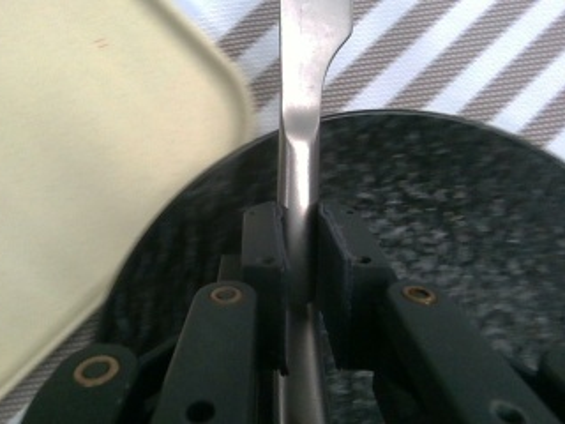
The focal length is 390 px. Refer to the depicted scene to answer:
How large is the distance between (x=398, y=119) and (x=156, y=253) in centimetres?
9.7

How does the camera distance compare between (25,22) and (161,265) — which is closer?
(161,265)

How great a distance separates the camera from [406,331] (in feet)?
0.202

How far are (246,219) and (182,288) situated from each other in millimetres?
54

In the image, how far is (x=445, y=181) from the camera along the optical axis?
0.139m

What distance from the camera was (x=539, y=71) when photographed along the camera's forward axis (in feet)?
0.537

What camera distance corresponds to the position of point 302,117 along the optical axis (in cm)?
9.6

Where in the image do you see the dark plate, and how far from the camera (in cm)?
(463,202), 14.0 cm

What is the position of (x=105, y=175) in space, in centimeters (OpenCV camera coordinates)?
(-7.3, -1.5, 15.3)

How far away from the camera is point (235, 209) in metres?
0.136

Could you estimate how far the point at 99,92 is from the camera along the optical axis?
0.155 meters

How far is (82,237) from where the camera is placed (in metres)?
0.151

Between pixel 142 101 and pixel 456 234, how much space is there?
133 millimetres

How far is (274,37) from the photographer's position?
16.2cm

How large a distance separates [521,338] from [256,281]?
0.116 metres

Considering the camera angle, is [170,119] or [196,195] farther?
[170,119]

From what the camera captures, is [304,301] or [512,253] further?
[512,253]

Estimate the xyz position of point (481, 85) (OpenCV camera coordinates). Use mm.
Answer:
(82, -52, 162)
